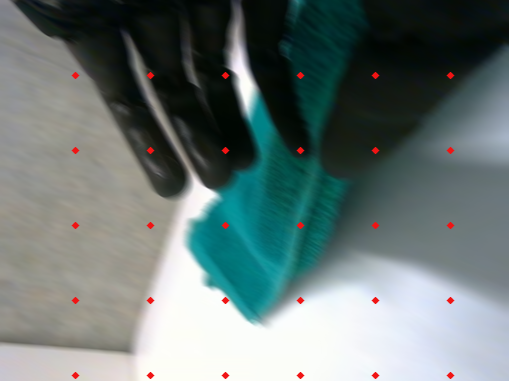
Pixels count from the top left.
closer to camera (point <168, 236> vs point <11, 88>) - Point <11, 88>
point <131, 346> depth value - 28.8in
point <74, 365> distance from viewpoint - 24.4in
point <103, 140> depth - 25.8in
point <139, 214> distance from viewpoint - 27.7in
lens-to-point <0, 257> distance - 23.8in
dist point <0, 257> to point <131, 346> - 13.3in
